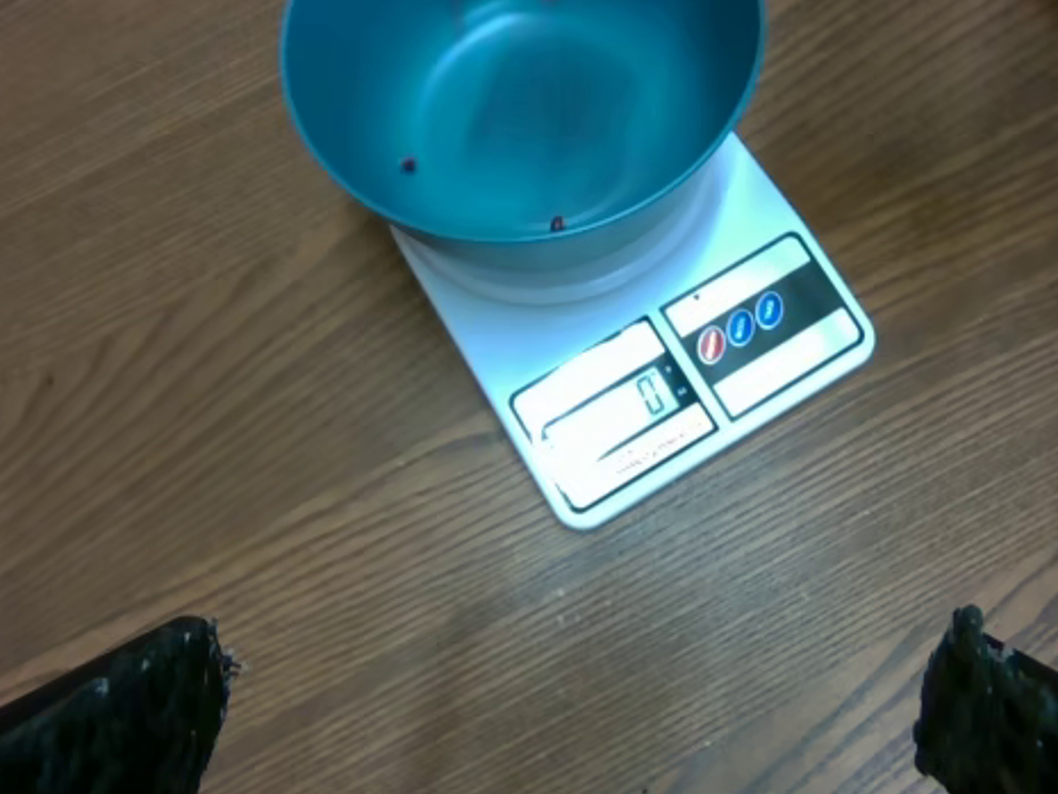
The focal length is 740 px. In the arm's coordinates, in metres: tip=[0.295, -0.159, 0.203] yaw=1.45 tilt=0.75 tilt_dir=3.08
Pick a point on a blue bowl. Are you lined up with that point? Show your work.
Blue bowl: pixel (508, 112)
Going straight down, the gripper lands at: (611, 635)
Offset right in the image: about -0.042 m
Offset up in the image: about 0.213 m
Image right, in the arm's axes = (cos(yaw), sin(yaw)) = (cos(1.45), sin(1.45)) = (0.121, 0.993)
Image up, in the arm's axes = (-sin(yaw), cos(yaw)) = (-0.993, 0.121)
Move = offset right * image right + offset up * image up = -0.042 * (0.121, 0.993) + 0.213 * (-0.993, 0.121) = (-0.217, -0.016) m
New position = tip + move = (0.295, -0.159) + (-0.217, -0.016) = (0.078, -0.175) m
Distance to move = sqrt((-0.217)^2 + (-0.016)^2) = 0.218 m
Lined up (within 0.02 m)? 0.218 >= 0.02, so no
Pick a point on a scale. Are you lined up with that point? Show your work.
Scale: pixel (640, 353)
Going straight down, the gripper lands at: (611, 635)
Offset right in the image: about 0.013 m
Offset up in the image: about 0.112 m
Image right, in the arm's axes = (cos(yaw), sin(yaw)) = (cos(1.45), sin(1.45)) = (0.121, 0.993)
Image up, in the arm's axes = (-sin(yaw), cos(yaw)) = (-0.993, 0.121)
Move = offset right * image right + offset up * image up = 0.013 * (0.121, 0.993) + 0.112 * (-0.993, 0.121) = (-0.110, 0.026) m
New position = tip + move = (0.295, -0.159) + (-0.110, 0.026) = (0.185, -0.133) m
Distance to move = sqrt((-0.110)^2 + 0.026^2) = 0.113 m
Lined up (within 0.02 m)? 0.113 >= 0.02, so no
